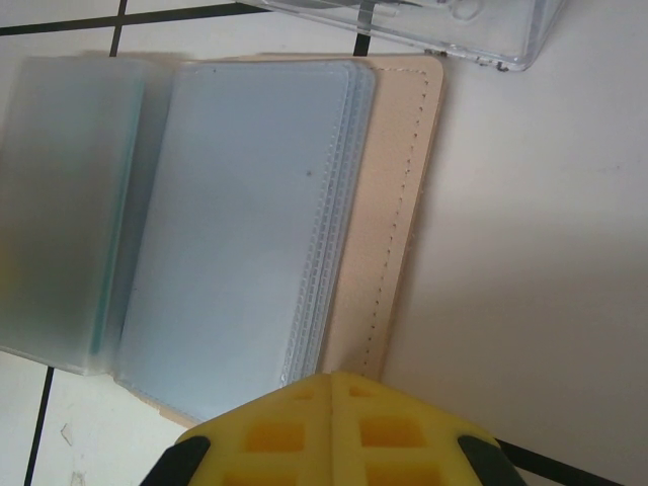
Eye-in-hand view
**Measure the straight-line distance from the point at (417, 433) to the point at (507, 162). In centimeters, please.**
5.8 cm

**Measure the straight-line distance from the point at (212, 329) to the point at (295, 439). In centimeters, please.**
4.7 cm

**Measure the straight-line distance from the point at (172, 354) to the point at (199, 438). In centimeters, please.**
5.6 cm

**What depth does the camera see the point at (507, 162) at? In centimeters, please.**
8.6 cm

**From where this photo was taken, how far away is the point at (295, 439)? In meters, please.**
0.071 m

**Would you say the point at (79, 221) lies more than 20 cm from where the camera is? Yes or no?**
no

